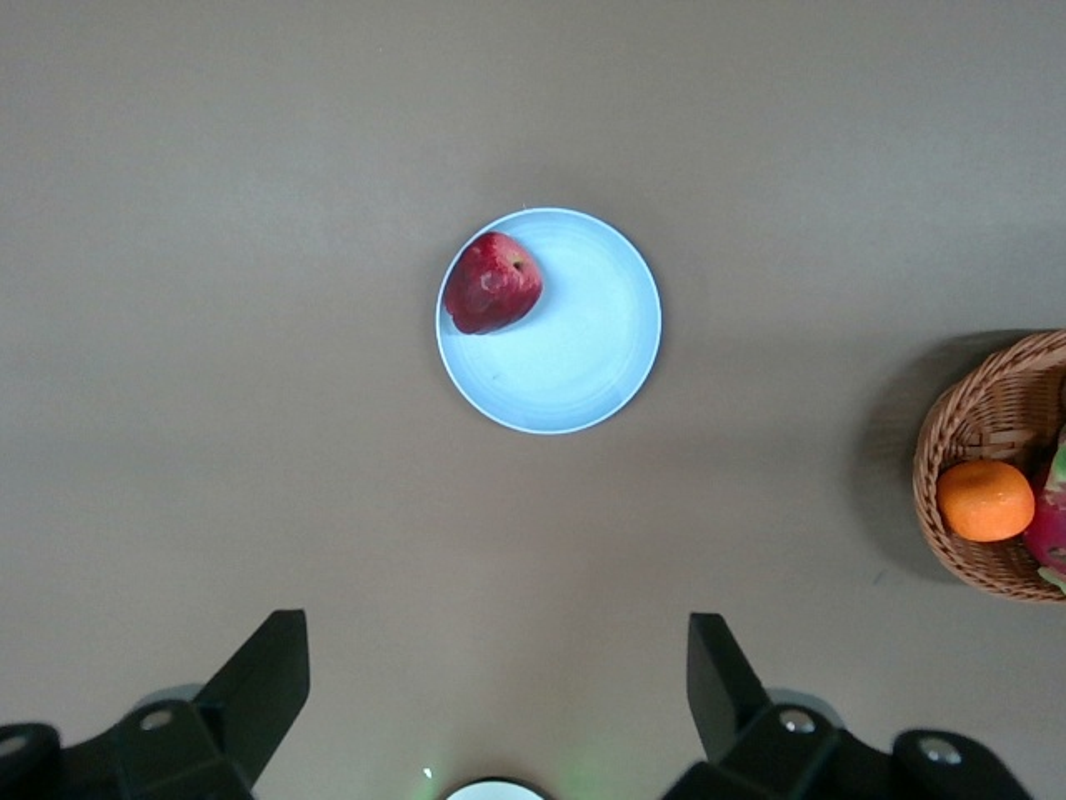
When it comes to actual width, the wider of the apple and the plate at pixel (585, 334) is the plate.
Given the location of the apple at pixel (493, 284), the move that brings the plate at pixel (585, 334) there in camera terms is 0.079 m to the left, 0.033 m up and 0.066 m back.
